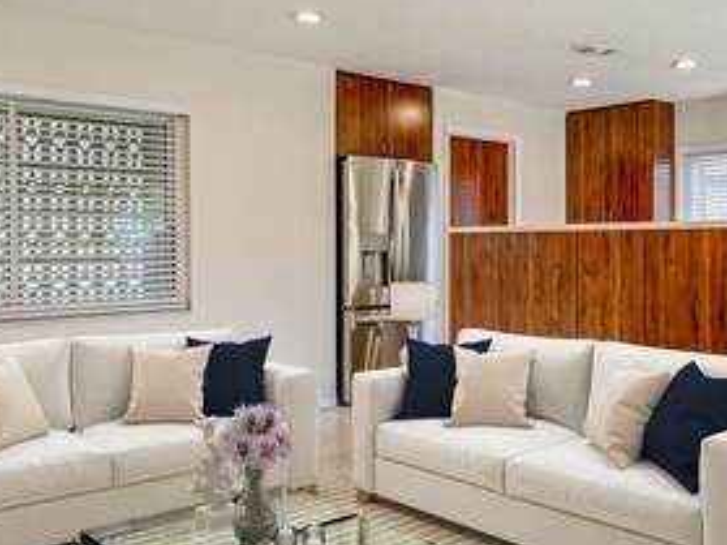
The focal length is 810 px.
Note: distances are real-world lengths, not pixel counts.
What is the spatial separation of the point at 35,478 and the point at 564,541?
2.08 m

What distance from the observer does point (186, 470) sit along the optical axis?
12.6 feet

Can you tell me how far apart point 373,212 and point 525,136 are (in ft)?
6.86

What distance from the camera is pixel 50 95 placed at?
5131mm

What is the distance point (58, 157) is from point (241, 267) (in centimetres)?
131

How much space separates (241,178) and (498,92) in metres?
2.52

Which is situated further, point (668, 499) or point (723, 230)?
point (723, 230)

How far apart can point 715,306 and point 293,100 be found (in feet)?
11.2

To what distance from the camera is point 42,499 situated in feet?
11.6

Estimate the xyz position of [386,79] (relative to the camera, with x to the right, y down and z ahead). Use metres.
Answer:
(0.22, -1.54, 6.49)

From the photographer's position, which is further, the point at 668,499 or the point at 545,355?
the point at 545,355

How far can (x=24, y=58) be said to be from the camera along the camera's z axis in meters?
5.07

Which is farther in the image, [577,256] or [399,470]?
[577,256]

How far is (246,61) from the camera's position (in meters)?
5.83

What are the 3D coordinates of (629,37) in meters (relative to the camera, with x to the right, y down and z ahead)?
(1.75, -1.54, 5.04)

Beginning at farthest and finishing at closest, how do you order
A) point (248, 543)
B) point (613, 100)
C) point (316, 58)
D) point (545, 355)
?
point (613, 100) > point (316, 58) > point (545, 355) > point (248, 543)

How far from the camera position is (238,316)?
5.87 meters

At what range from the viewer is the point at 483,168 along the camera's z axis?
24.2 ft

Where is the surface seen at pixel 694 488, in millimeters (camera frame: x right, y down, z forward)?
(1160, 761, 2682)

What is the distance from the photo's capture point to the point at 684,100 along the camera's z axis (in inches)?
283

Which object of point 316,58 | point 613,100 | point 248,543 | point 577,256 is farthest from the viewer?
point 613,100

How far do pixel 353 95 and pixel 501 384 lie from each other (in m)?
3.31

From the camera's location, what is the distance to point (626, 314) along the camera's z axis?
4405 mm
